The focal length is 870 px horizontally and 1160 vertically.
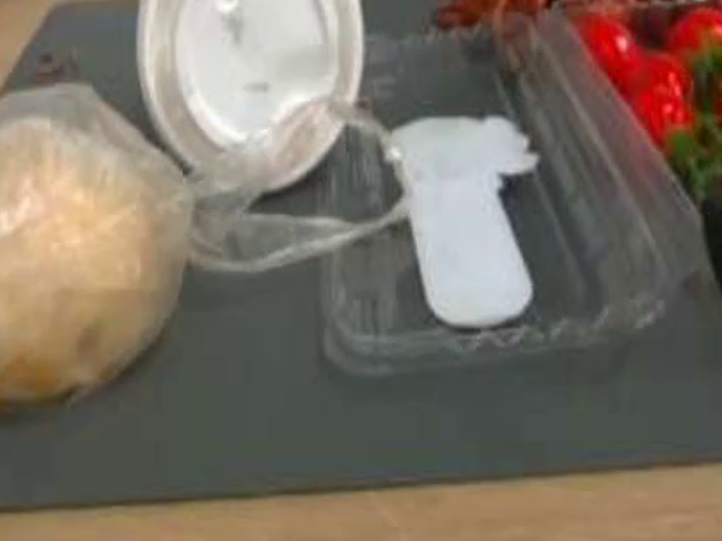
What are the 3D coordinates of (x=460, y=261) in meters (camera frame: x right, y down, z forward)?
(0.033, -0.003, 0.302)

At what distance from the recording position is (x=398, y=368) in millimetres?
260

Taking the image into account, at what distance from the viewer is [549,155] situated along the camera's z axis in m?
0.347

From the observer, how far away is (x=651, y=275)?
0.891ft

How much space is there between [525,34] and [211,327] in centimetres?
20.8

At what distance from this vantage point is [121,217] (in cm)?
25.4

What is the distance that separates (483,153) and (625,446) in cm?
13.7

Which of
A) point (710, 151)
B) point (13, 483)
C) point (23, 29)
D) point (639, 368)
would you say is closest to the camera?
point (13, 483)

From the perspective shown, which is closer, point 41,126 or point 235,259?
point 41,126

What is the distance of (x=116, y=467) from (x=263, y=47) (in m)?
0.144

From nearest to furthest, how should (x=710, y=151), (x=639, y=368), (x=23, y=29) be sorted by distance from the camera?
(x=639, y=368), (x=710, y=151), (x=23, y=29)

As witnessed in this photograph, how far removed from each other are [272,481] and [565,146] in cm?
16.6

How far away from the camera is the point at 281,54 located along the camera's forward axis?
0.332 meters

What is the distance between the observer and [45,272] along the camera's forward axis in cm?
24.1

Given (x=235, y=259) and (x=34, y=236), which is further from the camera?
(x=235, y=259)

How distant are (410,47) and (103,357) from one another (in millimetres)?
223

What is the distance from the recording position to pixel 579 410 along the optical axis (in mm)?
253

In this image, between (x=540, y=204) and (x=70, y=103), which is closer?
(x=70, y=103)

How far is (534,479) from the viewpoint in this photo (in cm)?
23.5

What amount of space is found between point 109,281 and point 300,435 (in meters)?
0.065

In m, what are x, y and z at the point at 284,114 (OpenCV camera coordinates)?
(-0.031, -0.046, 0.334)

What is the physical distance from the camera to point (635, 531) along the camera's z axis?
223mm

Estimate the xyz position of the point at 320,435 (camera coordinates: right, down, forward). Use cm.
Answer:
(-1.2, 3.5, 24.6)
